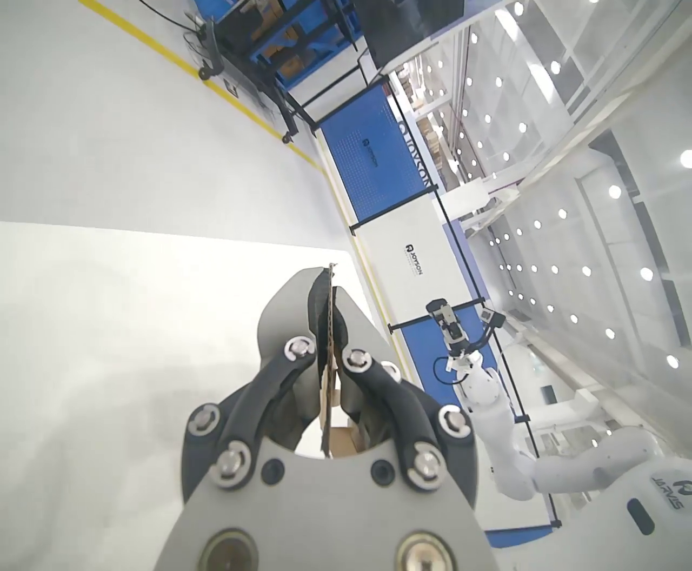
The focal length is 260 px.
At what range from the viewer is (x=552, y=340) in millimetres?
5696

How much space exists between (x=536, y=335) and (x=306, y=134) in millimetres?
6278

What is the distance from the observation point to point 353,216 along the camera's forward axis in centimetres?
350.8

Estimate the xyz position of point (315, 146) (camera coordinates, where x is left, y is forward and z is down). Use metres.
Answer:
(0.205, 3.476, -1.959)

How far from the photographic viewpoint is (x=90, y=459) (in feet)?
0.562

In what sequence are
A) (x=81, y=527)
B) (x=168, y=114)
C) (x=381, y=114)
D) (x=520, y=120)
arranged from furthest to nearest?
1. (x=520, y=120)
2. (x=381, y=114)
3. (x=168, y=114)
4. (x=81, y=527)

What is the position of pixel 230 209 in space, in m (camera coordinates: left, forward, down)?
(0.551, 1.413, -0.445)

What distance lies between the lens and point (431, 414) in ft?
0.239

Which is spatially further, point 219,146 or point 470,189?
point 470,189

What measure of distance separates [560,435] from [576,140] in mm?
5011

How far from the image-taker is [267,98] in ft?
8.154

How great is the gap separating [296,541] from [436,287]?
10.972ft

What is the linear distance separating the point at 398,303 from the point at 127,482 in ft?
10.982

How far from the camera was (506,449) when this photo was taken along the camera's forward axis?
25.33 inches

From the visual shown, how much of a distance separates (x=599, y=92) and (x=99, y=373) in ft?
15.785

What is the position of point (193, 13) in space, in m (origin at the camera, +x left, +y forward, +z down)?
(1.021, 1.736, -2.058)

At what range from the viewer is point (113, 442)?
7.47 inches

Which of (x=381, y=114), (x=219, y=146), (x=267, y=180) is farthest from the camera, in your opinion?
(x=381, y=114)

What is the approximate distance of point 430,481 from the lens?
54 millimetres

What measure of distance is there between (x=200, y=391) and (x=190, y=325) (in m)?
0.073

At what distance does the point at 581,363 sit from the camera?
5.208 metres

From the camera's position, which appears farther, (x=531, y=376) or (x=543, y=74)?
(x=531, y=376)

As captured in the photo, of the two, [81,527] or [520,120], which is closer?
[81,527]
